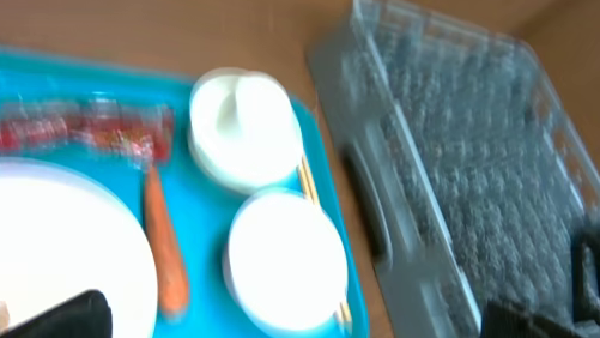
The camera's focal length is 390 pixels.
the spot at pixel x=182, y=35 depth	464 millimeters
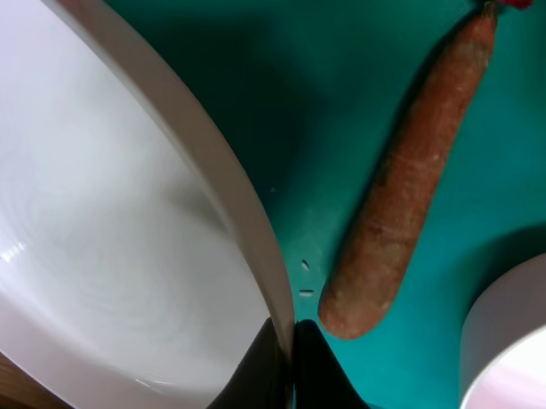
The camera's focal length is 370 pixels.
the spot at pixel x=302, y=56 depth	134 millimeters
